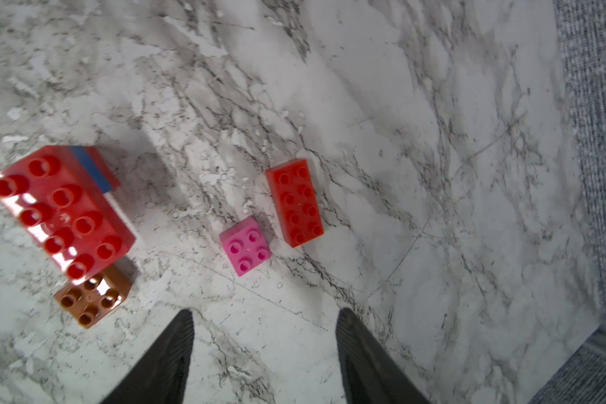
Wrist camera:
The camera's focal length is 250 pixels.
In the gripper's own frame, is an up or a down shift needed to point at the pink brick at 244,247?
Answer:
down
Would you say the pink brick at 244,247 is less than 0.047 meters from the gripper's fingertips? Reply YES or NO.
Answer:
NO
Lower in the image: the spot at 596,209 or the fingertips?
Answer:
the fingertips
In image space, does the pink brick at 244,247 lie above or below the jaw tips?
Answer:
above
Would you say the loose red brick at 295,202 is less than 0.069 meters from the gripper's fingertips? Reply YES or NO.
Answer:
NO
